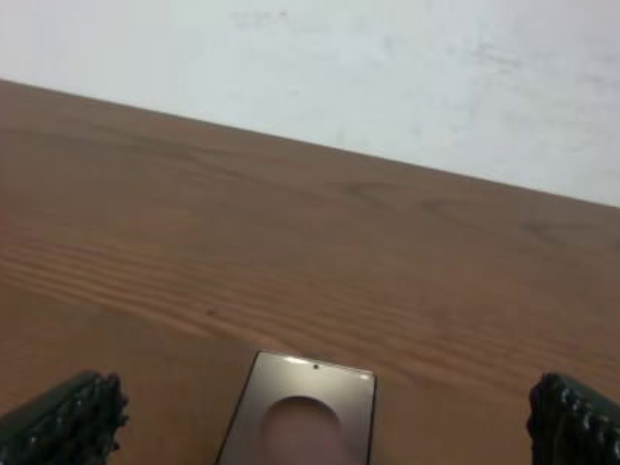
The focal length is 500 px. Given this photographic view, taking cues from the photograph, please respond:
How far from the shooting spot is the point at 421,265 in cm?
43.0

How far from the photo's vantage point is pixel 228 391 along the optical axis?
29.5 cm

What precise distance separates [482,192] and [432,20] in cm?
20.0

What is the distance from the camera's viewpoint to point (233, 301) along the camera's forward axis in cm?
35.9

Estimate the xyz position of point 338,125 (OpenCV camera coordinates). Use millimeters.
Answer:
(35, -131, 602)

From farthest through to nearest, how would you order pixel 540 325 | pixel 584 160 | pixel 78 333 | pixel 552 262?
pixel 584 160, pixel 552 262, pixel 540 325, pixel 78 333

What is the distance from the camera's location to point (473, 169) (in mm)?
601

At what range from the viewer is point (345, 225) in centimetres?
46.6

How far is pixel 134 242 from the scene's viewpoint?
402 millimetres

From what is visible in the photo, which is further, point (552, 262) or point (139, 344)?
point (552, 262)

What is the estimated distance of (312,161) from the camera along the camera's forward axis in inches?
22.53

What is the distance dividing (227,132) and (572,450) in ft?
1.861

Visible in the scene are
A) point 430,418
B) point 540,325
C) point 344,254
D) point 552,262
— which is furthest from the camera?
point 552,262

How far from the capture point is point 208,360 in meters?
0.311

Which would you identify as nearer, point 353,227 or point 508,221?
point 353,227

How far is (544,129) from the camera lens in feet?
1.843

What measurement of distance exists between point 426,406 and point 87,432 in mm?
249

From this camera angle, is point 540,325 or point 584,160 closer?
point 540,325

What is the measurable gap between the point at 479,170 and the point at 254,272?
345mm

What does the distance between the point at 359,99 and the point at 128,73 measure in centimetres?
28.8

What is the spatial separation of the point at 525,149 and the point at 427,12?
0.646 feet

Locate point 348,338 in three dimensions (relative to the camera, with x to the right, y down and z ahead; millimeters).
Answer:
(27, 73, 344)

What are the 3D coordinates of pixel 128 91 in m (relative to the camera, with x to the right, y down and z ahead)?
(-0.229, -0.178, 0.627)
